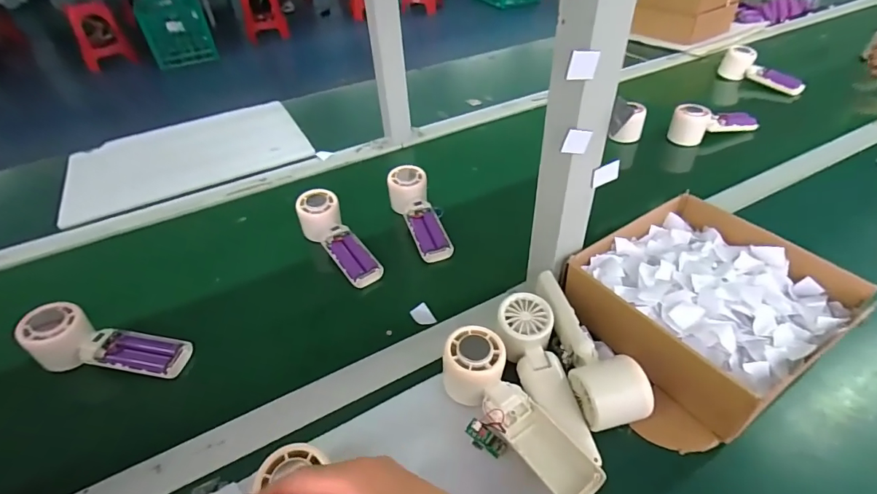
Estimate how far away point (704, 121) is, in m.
0.77
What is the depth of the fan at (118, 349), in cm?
48.3
